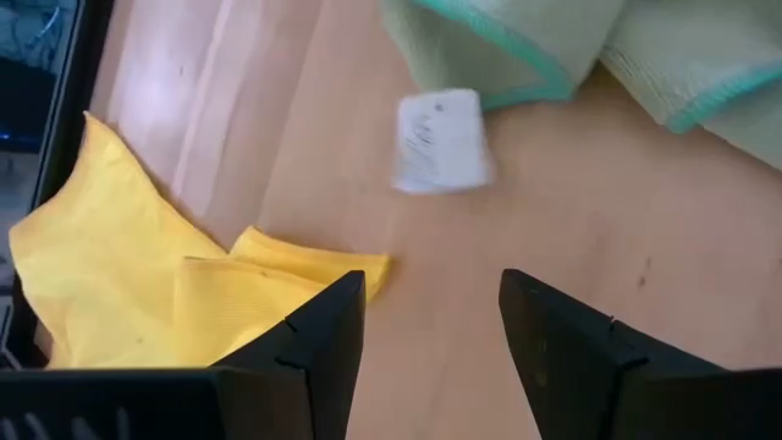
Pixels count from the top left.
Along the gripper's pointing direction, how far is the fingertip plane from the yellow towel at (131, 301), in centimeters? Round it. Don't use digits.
Fifteen centimetres.
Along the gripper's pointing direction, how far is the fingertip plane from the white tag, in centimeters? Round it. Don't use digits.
Seven centimetres.
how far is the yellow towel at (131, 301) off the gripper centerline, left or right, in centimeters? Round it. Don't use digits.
Left by twenty centimetres.
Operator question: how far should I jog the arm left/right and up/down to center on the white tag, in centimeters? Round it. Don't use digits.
Right by one centimetre, up by two centimetres.
